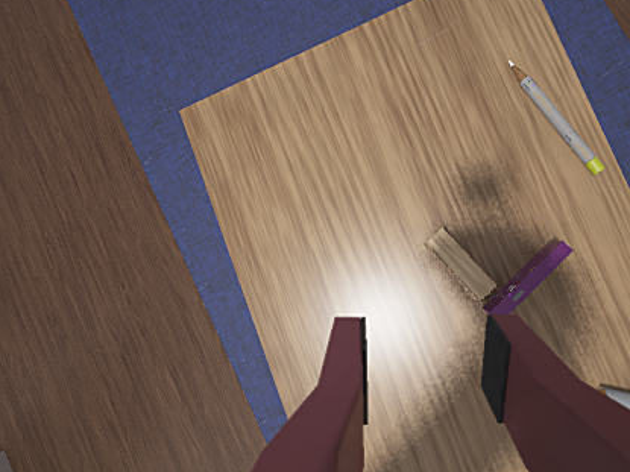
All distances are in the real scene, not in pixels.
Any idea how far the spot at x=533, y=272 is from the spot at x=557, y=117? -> 167 mm
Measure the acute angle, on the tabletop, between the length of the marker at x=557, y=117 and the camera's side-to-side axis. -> 55°
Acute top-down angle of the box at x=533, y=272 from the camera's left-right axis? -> 45°
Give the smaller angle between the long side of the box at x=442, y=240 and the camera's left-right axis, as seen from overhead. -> 48°
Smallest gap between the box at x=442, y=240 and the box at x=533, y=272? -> 9 mm
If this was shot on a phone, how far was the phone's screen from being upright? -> 75°
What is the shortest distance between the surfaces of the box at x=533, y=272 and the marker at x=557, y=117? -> 84 mm
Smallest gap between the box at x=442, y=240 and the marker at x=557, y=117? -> 150 mm
